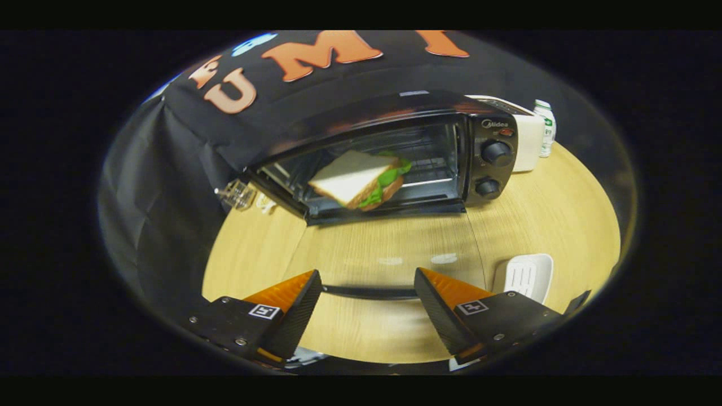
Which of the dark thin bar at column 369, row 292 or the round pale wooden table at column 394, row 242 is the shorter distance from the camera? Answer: the dark thin bar
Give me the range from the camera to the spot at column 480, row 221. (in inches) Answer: roughly 9.9 inches
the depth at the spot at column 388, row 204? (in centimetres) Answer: roughly 30.5 centimetres
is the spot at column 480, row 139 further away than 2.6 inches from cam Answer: yes
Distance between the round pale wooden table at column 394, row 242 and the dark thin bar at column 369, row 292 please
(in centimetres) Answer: roughly 10.0 centimetres
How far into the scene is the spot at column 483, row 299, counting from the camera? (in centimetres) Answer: roughly 7.4 centimetres
